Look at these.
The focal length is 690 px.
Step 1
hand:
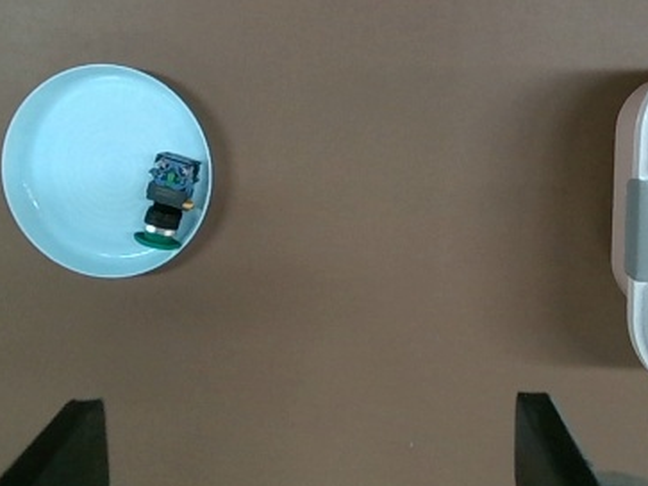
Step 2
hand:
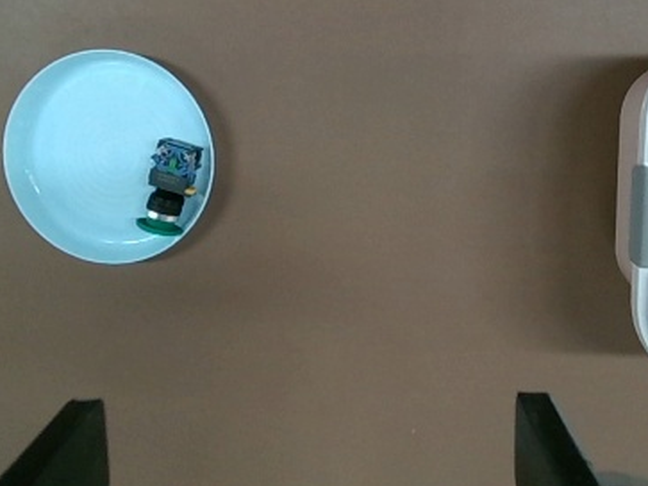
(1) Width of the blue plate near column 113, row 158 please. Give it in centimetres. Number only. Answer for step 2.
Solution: 18.5
